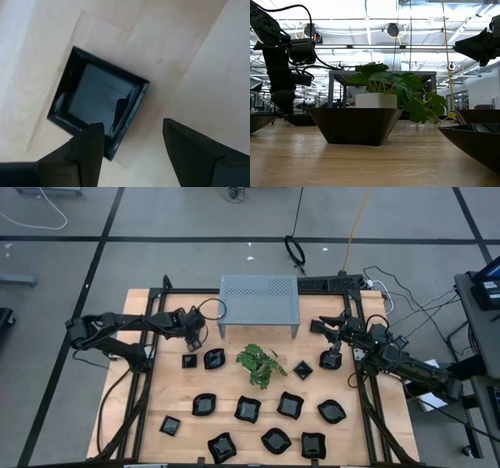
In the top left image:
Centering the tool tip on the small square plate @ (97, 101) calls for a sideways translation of 1.0 inches left.
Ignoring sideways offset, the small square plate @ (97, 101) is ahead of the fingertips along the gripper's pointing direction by 1.0 inches.
